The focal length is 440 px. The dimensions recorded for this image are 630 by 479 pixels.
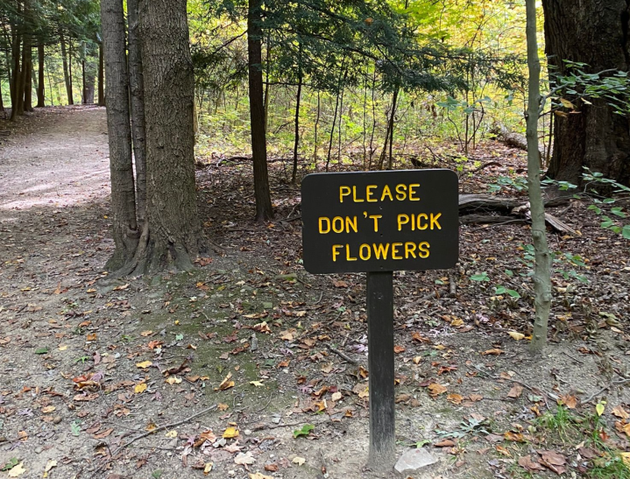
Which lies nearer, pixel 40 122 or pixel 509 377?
pixel 509 377

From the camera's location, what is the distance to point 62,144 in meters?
17.5

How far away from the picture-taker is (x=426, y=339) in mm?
3975

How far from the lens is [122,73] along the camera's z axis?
17.5 ft

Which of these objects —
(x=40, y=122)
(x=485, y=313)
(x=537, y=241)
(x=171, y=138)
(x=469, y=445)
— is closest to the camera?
(x=469, y=445)

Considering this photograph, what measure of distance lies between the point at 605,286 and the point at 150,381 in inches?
172

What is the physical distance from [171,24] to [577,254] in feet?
17.4

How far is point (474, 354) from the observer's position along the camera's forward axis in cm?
370

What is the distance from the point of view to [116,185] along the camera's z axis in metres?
5.47

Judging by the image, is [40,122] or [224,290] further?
[40,122]

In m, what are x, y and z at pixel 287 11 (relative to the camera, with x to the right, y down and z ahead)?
(-0.37, -3.09, 6.02)

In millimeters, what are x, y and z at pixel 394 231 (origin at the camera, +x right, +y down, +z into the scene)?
(408, -40, 2271)

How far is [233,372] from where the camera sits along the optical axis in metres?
3.66

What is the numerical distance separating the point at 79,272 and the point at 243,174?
19.0 feet

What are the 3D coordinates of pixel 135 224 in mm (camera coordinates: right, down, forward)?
(-2251, -187, 5559)

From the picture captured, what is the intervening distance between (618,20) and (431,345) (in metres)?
5.68

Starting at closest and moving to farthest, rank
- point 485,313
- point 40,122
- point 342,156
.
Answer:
point 485,313, point 342,156, point 40,122

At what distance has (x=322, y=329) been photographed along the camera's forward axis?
4219mm

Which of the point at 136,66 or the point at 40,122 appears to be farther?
the point at 40,122

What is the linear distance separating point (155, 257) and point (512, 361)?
3.99m

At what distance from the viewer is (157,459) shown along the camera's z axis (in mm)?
2832

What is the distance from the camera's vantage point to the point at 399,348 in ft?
12.7

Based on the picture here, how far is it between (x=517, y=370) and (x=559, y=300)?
4.04ft
